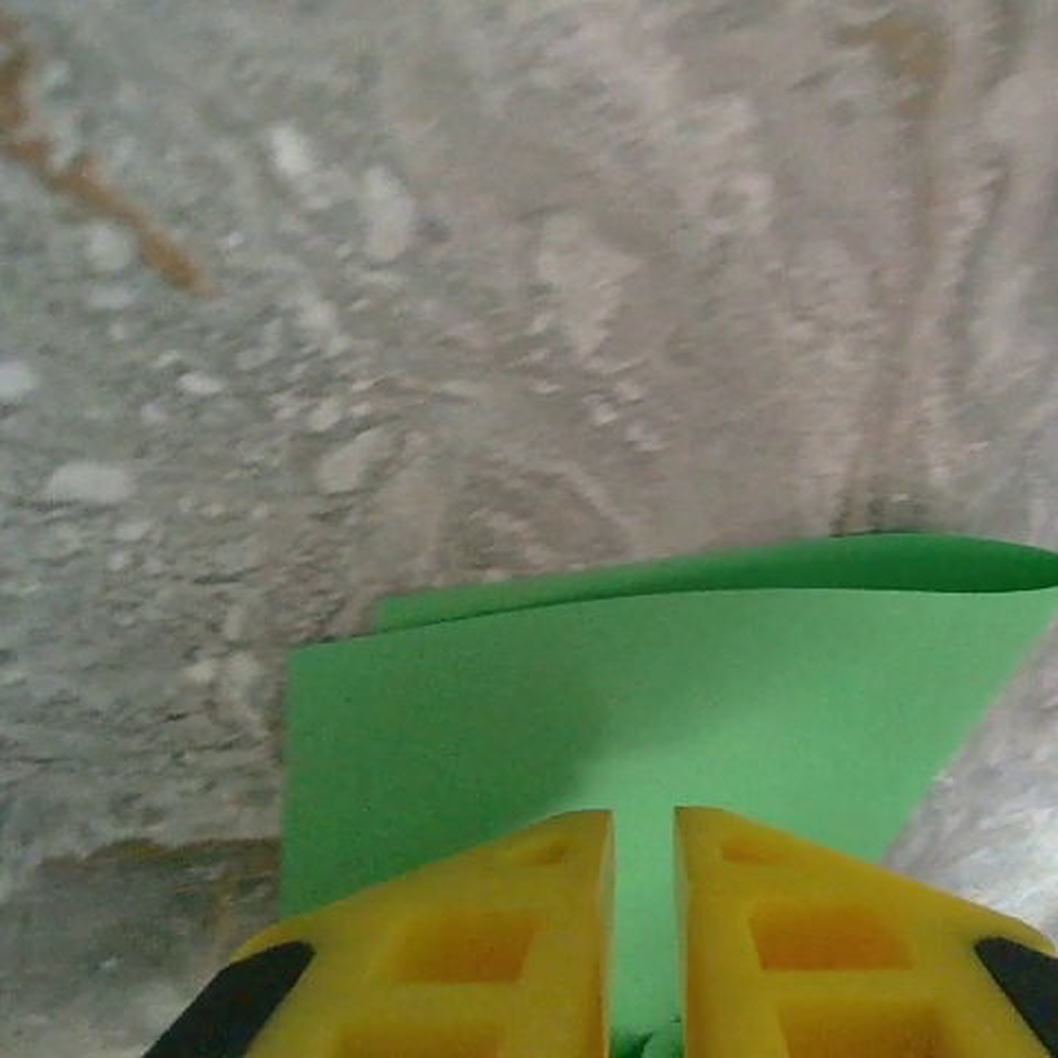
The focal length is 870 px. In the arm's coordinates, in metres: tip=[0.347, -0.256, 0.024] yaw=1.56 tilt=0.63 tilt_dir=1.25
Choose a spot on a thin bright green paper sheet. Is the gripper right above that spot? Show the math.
Thin bright green paper sheet: pixel (790, 684)
Spot straight below the gripper: (594, 797)
Gap right in the image: about 0.027 m
Gap up in the image: about 0.004 m
Image right, in the arm's axes = (cos(yaw), sin(yaw)) = (cos(1.56), sin(1.56)) = (0.011, 1.000)
Image up, in the arm's axes = (-sin(yaw), cos(yaw)) = (-1.000, 0.011)
Move = gap right * image right + gap up * image up = 0.027 * (0.011, 1.000) + 0.004 * (-1.000, 0.011) = (-0.004, 0.027) m
Goal = tip + move = (0.347, -0.256) + (-0.004, 0.027) = (0.343, -0.229) m
Length of the move = sqrt((-0.004)^2 + 0.027^2) = 0.027 m
Lined up (within 0.02 m)? 0.027 >= 0.02, so no
